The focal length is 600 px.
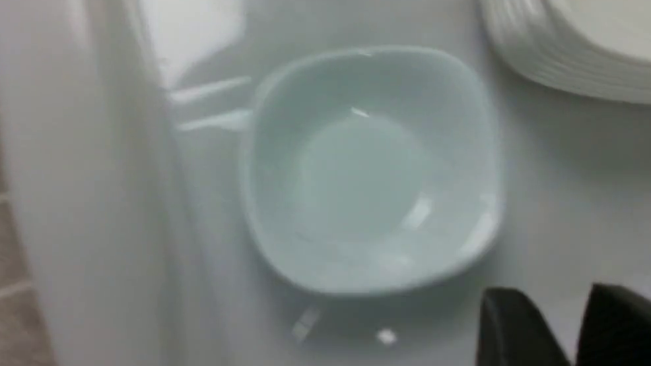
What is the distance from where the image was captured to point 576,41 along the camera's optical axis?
0.275 meters

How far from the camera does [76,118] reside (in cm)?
30.7

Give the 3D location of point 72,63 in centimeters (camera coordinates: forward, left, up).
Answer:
(31.2, 13.0, 6.2)

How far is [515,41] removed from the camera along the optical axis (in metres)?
0.294

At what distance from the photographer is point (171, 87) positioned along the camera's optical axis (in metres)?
0.318

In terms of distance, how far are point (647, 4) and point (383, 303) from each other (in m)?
0.200

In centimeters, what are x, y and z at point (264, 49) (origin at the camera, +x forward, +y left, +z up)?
(32.9, 3.4, 7.3)

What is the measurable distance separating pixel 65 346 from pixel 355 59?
20.0 centimetres

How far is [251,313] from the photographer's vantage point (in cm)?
30.3

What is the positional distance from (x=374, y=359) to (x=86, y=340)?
5.51 inches

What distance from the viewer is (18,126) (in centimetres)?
30.0

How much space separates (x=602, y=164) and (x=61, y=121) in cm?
29.8

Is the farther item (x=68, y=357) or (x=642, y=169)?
(x=642, y=169)

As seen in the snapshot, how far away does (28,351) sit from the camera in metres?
0.283

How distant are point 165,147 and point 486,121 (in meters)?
0.172

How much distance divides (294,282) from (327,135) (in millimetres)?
82

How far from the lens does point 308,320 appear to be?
0.307 meters

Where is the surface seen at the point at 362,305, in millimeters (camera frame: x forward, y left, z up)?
(313, -19, -64)

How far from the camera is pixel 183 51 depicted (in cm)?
32.2
